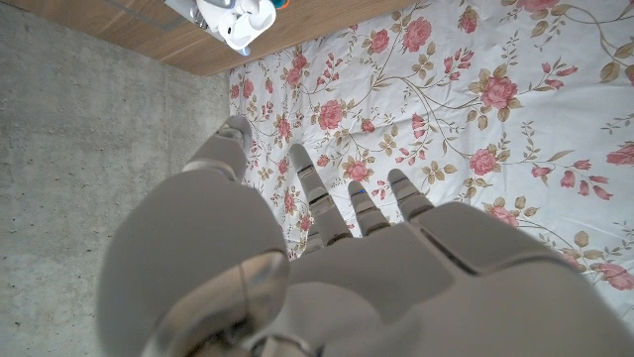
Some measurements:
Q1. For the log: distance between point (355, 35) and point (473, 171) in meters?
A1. 0.437 meters

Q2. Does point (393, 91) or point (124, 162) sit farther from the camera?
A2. point (124, 162)

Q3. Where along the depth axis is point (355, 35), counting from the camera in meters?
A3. 0.604 meters

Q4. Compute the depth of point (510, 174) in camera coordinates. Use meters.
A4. 0.439 meters

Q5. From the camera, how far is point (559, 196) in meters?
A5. 0.404 meters

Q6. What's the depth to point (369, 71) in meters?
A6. 0.592 meters

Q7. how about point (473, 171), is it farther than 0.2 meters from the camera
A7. yes

